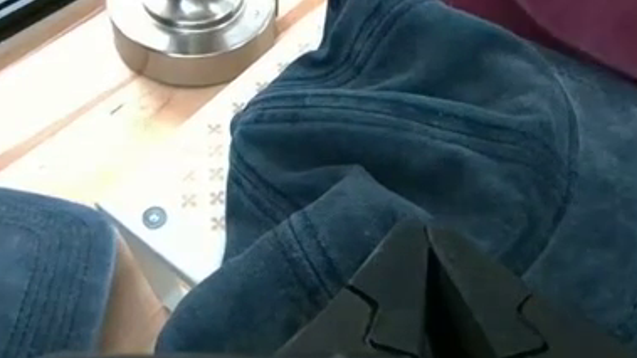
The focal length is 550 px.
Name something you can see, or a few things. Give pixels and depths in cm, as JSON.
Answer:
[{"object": "blue hat", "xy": [501, 152], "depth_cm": 17.4}]

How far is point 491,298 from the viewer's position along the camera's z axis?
70 mm

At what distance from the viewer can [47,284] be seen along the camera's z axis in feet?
1.029

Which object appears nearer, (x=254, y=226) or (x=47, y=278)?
(x=254, y=226)

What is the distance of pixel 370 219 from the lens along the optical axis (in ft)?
0.562

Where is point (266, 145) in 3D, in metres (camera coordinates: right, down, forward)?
(-0.020, -0.013, 0.217)

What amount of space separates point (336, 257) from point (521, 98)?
0.288 feet

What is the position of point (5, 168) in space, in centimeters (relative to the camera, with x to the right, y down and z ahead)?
(-20.9, -0.7, 38.5)

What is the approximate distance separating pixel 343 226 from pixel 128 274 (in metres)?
0.223

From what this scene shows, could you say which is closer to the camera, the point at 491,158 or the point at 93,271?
the point at 491,158

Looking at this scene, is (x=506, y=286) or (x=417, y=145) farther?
(x=417, y=145)

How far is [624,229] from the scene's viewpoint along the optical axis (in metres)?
0.179

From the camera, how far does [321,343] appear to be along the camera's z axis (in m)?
0.061

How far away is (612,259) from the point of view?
0.582ft

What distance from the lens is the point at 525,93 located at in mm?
189

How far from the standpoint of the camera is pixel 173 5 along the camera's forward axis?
1.362ft

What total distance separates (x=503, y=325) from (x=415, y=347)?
1.2 cm

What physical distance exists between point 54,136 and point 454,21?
31.1 cm
